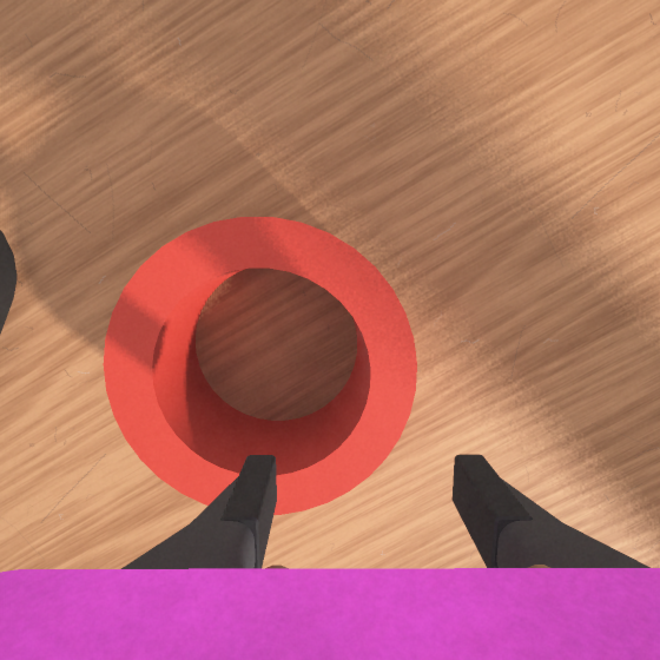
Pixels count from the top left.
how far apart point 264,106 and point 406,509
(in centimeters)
about 20.2 centimeters
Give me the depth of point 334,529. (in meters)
about 0.203 meters
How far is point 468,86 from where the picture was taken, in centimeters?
about 16.3 centimeters
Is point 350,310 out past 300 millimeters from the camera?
no
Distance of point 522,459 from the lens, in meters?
about 0.198 meters
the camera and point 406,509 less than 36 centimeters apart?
yes
